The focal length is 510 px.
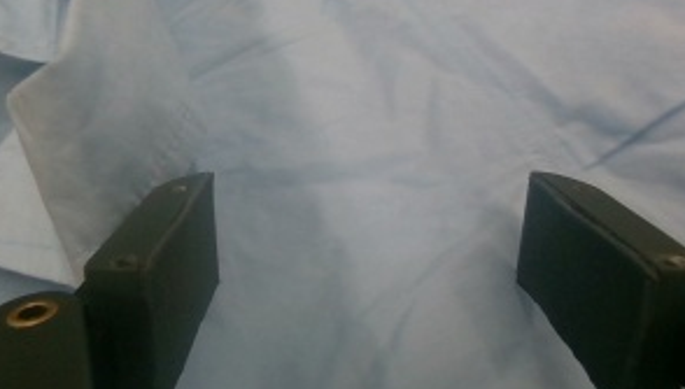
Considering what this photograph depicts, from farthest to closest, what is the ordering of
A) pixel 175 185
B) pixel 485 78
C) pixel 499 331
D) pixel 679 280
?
pixel 485 78, pixel 499 331, pixel 175 185, pixel 679 280

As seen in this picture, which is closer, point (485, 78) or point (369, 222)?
point (369, 222)

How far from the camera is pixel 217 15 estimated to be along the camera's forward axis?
0.543 ft

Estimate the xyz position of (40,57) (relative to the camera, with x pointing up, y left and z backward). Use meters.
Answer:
(0.045, 0.099, -0.161)

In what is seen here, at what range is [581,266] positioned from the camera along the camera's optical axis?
0.079 m

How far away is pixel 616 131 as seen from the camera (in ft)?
0.438

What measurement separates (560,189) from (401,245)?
0.043 metres

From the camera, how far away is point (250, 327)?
11.8 cm

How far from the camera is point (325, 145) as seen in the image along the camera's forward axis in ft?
0.451

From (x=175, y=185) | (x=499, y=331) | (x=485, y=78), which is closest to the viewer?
(x=175, y=185)

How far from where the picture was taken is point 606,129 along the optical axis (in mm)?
134

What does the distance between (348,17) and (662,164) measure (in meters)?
0.098

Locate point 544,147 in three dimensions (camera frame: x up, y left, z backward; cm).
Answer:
(1.2, -5.3, -13.3)

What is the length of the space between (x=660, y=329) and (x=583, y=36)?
4.35 inches

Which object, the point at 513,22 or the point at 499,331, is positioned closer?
the point at 499,331

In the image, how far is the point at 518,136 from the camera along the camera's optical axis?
13.6 cm

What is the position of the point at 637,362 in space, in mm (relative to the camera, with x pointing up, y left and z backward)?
(-22, -38, -67)

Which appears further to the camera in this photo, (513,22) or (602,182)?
(513,22)

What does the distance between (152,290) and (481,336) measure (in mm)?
74

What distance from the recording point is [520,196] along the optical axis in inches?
5.01

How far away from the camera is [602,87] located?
0.462ft

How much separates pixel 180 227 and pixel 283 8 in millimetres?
111

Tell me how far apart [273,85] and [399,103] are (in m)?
0.038
